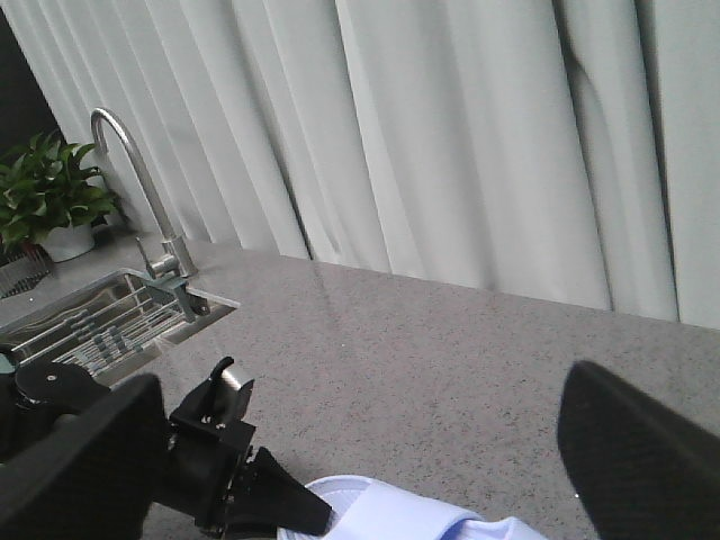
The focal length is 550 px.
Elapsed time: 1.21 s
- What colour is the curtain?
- The curtain is white.
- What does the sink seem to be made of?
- Stainless steel
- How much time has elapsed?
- 1.21 s
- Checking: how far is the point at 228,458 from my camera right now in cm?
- 39.0 cm.
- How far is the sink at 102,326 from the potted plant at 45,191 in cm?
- 58.8 cm.
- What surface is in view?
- It is a speckled grey-brown countertop.
